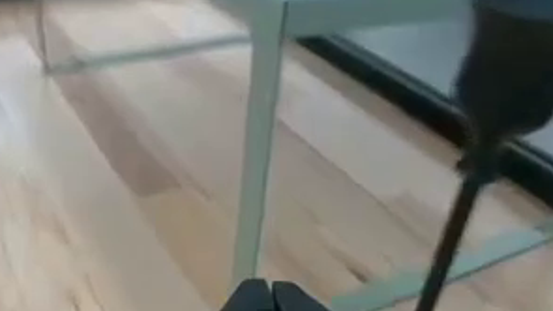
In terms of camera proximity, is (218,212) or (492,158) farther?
(218,212)

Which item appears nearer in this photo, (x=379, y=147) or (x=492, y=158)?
(x=492, y=158)

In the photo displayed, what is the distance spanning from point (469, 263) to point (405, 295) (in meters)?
0.05

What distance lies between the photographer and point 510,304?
1.008 feet

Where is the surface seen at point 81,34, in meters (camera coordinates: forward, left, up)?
(0.543, 0.177, 0.109)

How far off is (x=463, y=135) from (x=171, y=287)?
24.8cm

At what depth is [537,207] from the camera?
38.6 cm

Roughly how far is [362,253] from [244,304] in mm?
244

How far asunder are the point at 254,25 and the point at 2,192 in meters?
0.21

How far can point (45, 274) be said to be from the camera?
0.28 m

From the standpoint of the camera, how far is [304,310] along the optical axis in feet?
0.29

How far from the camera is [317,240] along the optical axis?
33.2 cm

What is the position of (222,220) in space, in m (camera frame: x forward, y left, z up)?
(0.336, 0.031, -0.036)

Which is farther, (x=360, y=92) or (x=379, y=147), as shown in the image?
(x=360, y=92)

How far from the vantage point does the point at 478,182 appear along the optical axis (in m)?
0.16

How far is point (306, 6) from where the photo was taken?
181 mm

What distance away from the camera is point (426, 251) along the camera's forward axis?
0.33 metres
